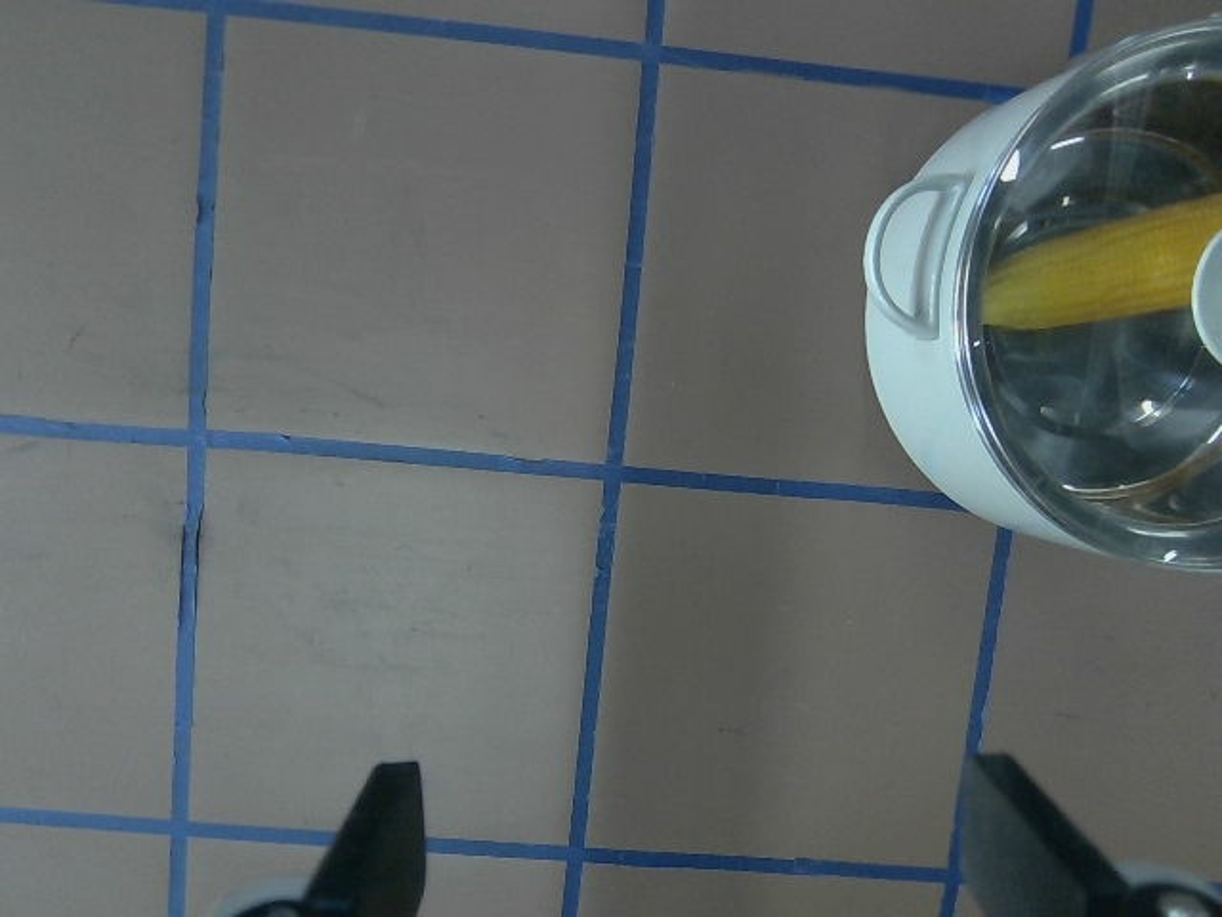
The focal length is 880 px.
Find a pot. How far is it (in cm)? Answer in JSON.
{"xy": [917, 383], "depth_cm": 42.8}
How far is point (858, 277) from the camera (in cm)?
51.7
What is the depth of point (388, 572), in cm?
52.2
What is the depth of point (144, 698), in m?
0.525
